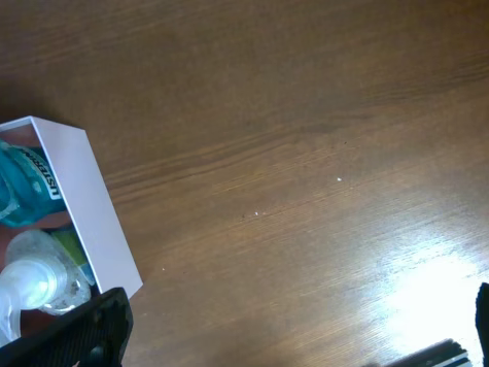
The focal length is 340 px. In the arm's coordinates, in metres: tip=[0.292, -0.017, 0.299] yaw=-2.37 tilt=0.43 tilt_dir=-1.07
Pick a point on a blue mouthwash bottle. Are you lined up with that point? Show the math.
Blue mouthwash bottle: pixel (11, 189)
Where the gripper would land: (260, 209)
Gap right in the picture ~ -0.188 m
Gap up in the picture ~ 0.027 m
Picture right, in the arm's axes = (cos(yaw), sin(yaw)) = (cos(-2.37), sin(-2.37)) = (-0.717, -0.697)
Picture up, in the arm's axes = (-sin(yaw), cos(yaw)) = (0.697, -0.717)
Move = gap right * picture right + gap up * picture up = -0.188 * (-0.717, -0.697) + 0.027 * (0.697, -0.717) = (0.154, 0.112) m
Goal = tip + move = (0.292, -0.017) + (0.154, 0.112) = (0.446, 0.095) m
Distance to move = sqrt(0.154**2 + 0.112**2) = 0.190 m
Lined up (within 0.02 m)? 0.190 >= 0.02, so no
